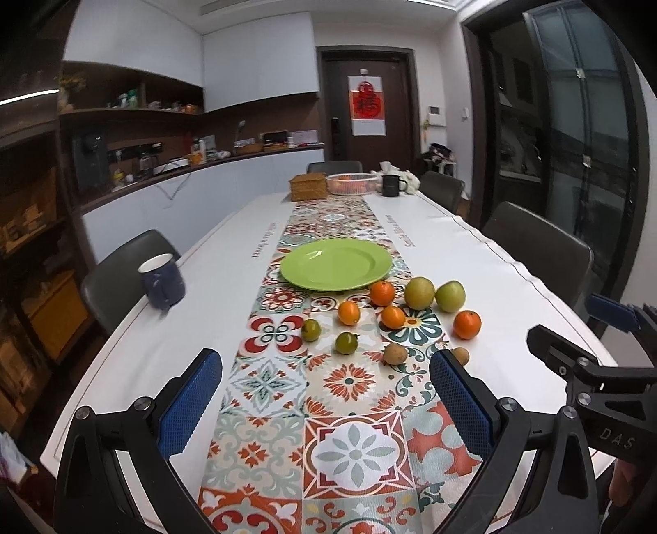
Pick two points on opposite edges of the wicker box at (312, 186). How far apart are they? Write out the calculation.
True span ≈ 16.0 cm
Opposite edges: (290, 188), (326, 185)
Apparent span = √((326 − 290)² + (188 − 185)²) = 36 px
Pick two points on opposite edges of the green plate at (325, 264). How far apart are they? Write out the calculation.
True span ≈ 21.8 cm
Opposite edges: (280, 266), (392, 263)
Apparent span = √((392 − 280)² + (266 − 263)²) = 112 px
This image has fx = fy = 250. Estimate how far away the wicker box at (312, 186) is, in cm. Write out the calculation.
Depth = focal length × true span ÷ apparent span = 250 × 16.0 ÷ 36 = 111.1 cm
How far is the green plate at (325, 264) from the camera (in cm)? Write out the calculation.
Depth = focal length × true span ÷ apparent span = 250 × 21.8 ÷ 112 = 48.7 cm
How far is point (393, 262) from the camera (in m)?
0.517
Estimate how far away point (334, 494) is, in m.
0.160
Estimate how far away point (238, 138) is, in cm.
210.2
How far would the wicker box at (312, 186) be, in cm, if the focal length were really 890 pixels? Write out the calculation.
Depth = focal length × true span ÷ apparent span = 890 × 16.0 ÷ 36 = 395.6 cm
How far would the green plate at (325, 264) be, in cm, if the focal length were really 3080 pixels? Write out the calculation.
Depth = focal length × true span ÷ apparent span = 3080 × 21.8 ÷ 112 = 599.5 cm
